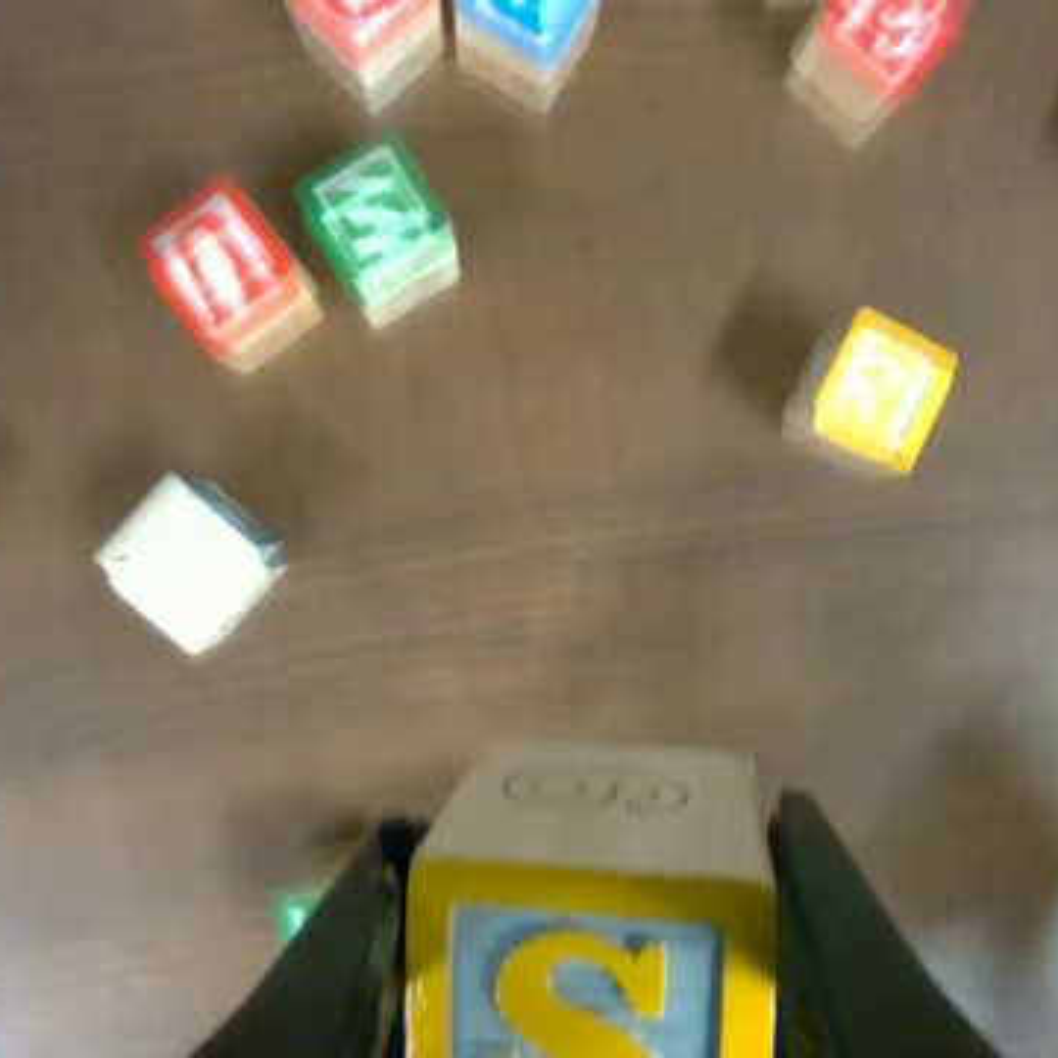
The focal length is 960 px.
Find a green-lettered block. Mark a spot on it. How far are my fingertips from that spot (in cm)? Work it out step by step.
Where the fingertips would meet: at (561, 868), depth ~ 9.5 cm
Green-lettered block: at (377, 216), depth ~ 25.0 cm
Ahead = object depth - fingertip depth = 25.0 - 9.5 = 15.5 cm
Right of the fingertips ~ -5.0 cm
Down from the fingertips ~ -11.6 cm
Distance = sqrt(ahead**2 + right**2 + down**2) = sqrt(15.5**2 + (-5.0)**2 + (-11.6)**2) = 20.0 cm
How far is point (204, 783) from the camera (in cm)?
27.6
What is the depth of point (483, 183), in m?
0.281
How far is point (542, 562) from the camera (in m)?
0.282
